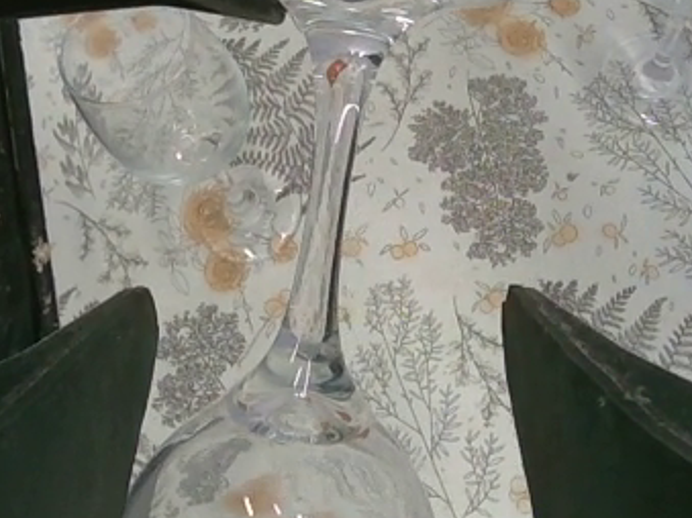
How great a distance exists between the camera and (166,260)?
524mm

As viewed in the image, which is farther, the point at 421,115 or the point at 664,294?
the point at 421,115

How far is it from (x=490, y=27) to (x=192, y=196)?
0.764ft

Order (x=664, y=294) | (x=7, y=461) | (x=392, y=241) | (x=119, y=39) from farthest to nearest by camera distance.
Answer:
(x=119, y=39) > (x=392, y=241) > (x=664, y=294) > (x=7, y=461)

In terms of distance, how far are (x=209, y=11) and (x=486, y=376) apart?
345mm

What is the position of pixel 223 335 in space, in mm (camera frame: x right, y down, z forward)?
(-76, 47, 501)

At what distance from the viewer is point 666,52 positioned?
509 millimetres

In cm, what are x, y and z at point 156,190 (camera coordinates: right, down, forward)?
(-12.9, -4.7, 54.2)

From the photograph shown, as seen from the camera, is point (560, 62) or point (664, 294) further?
point (560, 62)

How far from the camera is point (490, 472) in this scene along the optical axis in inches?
17.74

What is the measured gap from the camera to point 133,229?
21.08 inches

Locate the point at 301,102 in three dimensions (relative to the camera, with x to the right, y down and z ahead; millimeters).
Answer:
(-31, -107, 545)

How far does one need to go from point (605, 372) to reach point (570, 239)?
397 mm

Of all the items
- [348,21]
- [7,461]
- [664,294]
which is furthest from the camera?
[664,294]

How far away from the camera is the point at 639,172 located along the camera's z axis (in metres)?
0.490

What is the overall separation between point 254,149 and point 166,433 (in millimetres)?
191

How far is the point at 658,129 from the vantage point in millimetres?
496

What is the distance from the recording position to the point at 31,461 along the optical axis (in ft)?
0.298

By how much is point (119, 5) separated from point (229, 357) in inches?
13.63

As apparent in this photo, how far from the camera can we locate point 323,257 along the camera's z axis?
168mm

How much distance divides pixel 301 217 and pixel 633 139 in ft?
0.704

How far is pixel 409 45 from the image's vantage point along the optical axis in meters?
0.545

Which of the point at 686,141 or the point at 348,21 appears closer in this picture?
the point at 348,21
